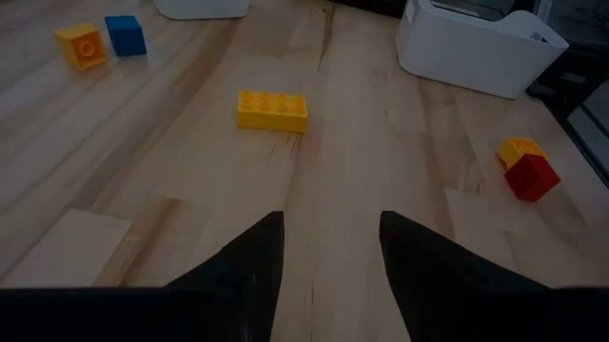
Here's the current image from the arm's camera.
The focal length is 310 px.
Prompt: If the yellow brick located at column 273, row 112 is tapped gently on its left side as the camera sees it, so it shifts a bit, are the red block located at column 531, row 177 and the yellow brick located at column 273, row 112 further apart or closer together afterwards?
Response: closer together

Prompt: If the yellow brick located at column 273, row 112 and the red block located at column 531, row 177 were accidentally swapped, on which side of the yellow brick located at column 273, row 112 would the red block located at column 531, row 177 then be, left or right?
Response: left

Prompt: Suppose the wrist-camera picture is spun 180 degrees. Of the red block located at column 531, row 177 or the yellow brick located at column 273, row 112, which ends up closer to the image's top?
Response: the red block

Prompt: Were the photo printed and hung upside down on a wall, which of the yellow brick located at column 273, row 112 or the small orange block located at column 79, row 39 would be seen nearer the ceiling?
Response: the yellow brick

